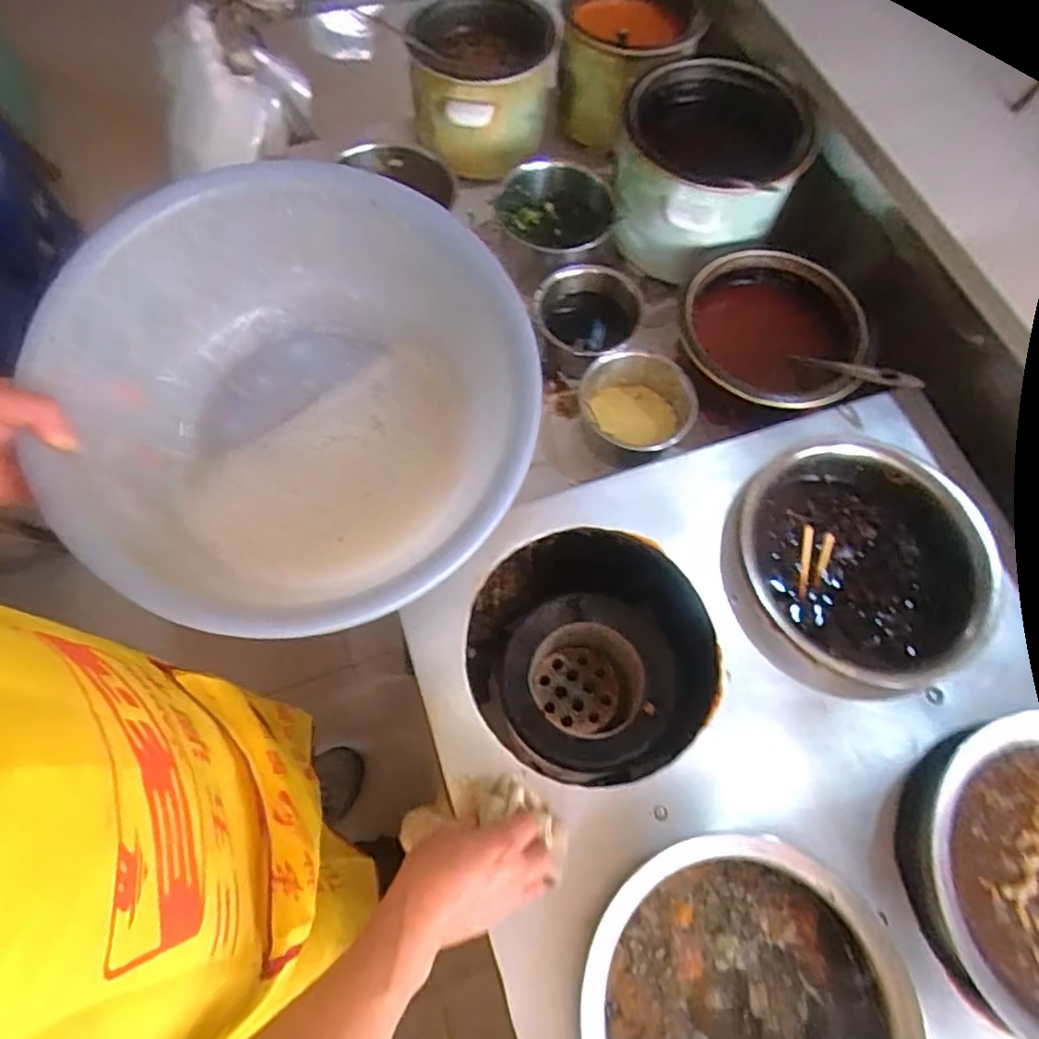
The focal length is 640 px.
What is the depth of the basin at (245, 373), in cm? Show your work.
Endpoints: (13, 379), (541, 379)
Actual size ≈ 40.9 cm
Size in the image = 541 − 13 = 528 px
Depth = focal length × actual size ÷ size in the image = 640 × 40.9 ÷ 528 = 49.6 cm
